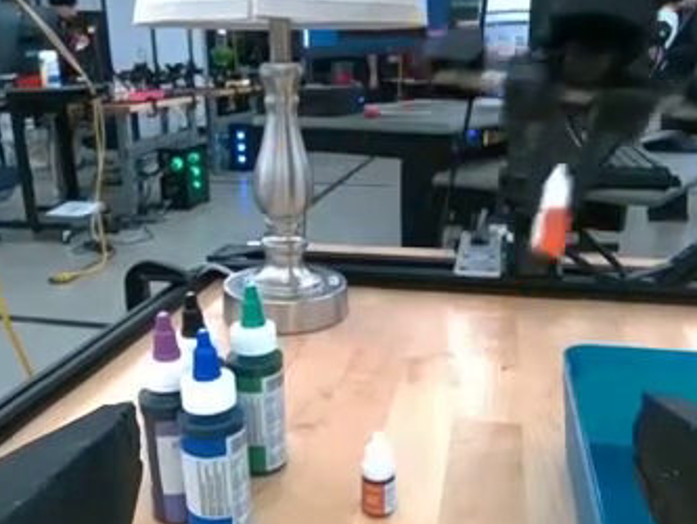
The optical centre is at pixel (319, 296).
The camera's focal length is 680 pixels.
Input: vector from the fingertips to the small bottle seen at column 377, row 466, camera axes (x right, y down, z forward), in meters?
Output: (0.023, 0.077, 0.274)
